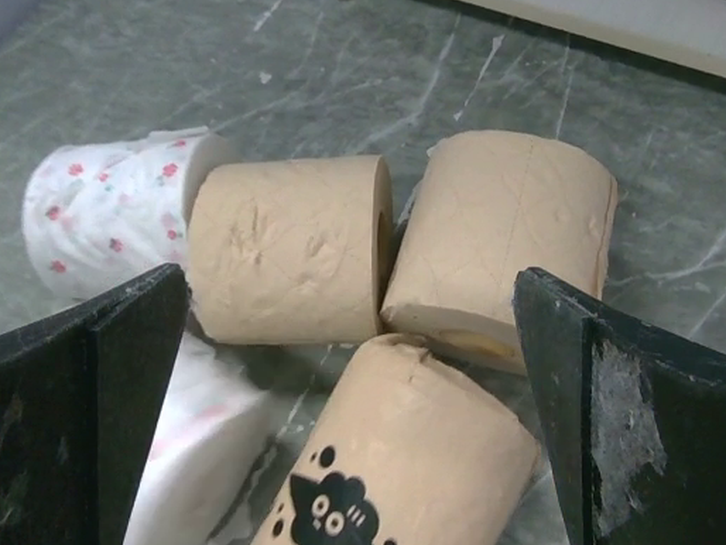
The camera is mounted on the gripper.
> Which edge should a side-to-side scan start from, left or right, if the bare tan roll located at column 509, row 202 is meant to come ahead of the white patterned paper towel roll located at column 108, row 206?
right
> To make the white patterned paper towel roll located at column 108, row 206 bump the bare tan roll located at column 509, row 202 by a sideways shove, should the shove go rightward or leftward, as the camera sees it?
rightward
